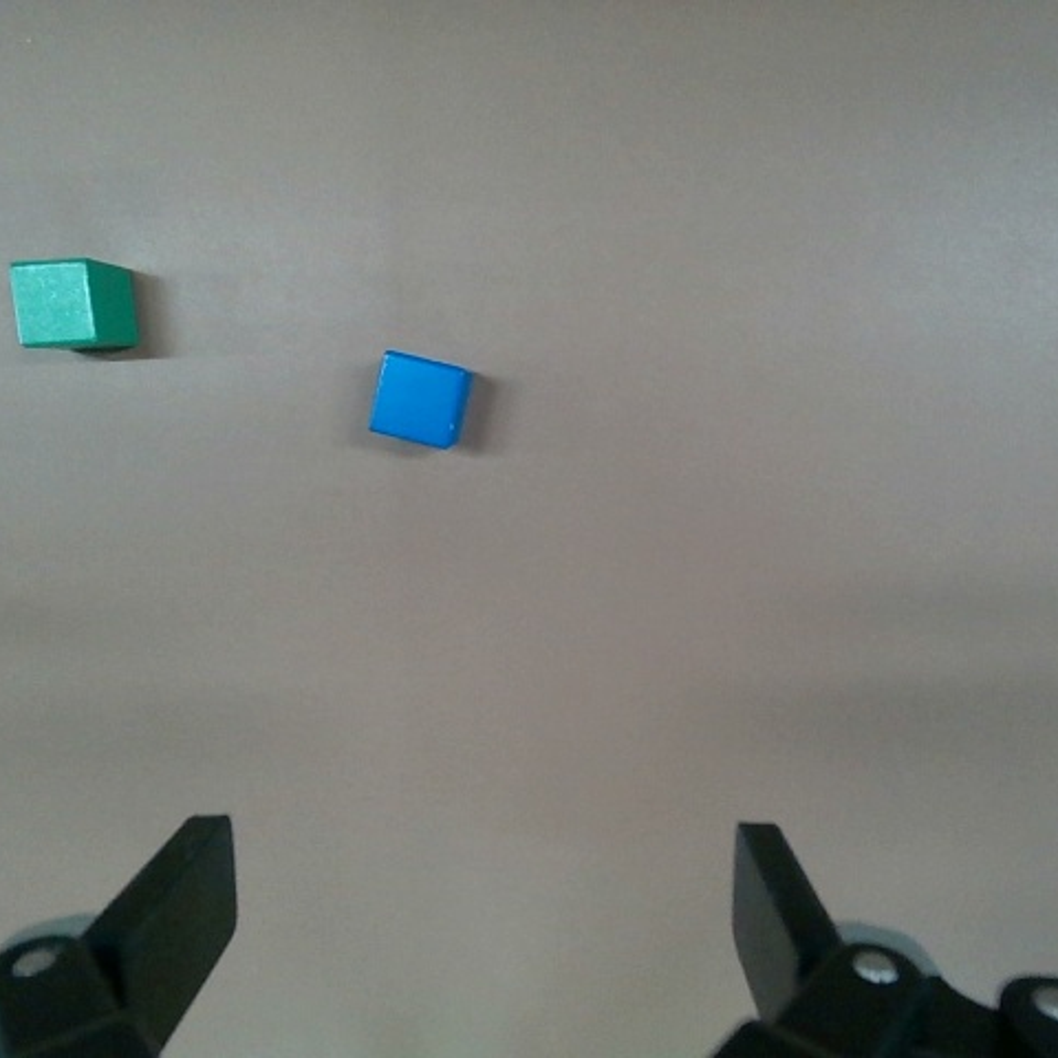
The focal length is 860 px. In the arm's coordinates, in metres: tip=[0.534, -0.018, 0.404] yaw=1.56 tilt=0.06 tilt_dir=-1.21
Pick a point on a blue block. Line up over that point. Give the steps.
Blue block: at (419, 406)
Going straight down, the gripper lands at: (559, 539)
Error right in the picture ~ -0.081 m
Error up in the picture ~ 0.087 m
Picture right, in the arm's axes = (cos(yaw), sin(yaw)) = (cos(1.56), sin(1.56)) = (0.011, 1.000)
Picture up, in the arm's axes = (-sin(yaw), cos(yaw)) = (-1.000, 0.011)
Move = error right * picture right + error up * picture up = -0.081 * (0.011, 1.000) + 0.087 * (-1.000, 0.011) = (-0.088, -0.080) m
Target = tip + move = (0.534, -0.018) + (-0.088, -0.080) = (0.446, -0.098) m
Length of the move = sqrt((-0.088)**2 + (-0.080)**2) = 0.119 m
Lined up before the move (within 0.02 m)? 0.119 >= 0.02, so no
